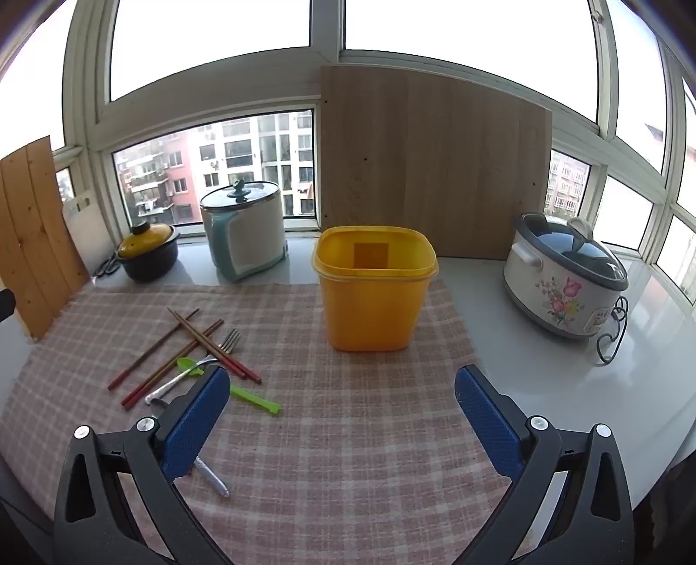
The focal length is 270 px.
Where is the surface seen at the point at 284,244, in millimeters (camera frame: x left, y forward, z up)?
(125, 559, 94)

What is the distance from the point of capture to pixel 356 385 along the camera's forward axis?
1.060 feet

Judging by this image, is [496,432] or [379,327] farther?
[379,327]

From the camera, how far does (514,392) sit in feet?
0.985

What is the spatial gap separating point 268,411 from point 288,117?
60.5cm

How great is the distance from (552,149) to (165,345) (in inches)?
40.93

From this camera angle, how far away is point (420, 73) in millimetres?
392

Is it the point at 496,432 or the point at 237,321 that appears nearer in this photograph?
the point at 496,432

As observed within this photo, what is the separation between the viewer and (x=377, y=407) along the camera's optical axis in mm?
298

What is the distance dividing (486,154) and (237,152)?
1.942 ft

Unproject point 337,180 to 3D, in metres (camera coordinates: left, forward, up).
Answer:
(0.012, 0.511, 0.220)

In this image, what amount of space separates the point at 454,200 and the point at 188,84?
0.667 metres

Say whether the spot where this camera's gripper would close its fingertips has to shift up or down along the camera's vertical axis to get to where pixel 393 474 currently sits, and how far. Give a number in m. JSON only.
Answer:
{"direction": "down", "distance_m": 0.158}

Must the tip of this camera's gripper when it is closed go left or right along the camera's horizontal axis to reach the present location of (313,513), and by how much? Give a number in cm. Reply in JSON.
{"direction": "left", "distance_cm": 3.0}

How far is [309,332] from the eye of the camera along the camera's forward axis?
1.301 ft

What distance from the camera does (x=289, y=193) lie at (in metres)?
0.652

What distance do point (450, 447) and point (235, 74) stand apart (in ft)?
2.451

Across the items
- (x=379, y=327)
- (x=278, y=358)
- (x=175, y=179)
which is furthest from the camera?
(x=175, y=179)

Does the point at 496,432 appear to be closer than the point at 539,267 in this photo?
Yes

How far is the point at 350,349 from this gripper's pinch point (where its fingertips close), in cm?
23.5

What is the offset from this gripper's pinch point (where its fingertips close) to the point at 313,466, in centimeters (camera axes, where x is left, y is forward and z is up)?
(3.2, 10.8, -15.0)

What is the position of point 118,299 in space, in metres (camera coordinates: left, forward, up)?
(0.501, 0.441, -0.024)

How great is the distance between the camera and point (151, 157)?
0.545m

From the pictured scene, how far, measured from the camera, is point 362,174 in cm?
50.4

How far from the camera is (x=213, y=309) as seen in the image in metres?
0.431

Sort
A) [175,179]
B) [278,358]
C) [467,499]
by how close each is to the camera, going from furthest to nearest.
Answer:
[175,179], [278,358], [467,499]

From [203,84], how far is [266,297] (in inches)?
20.00
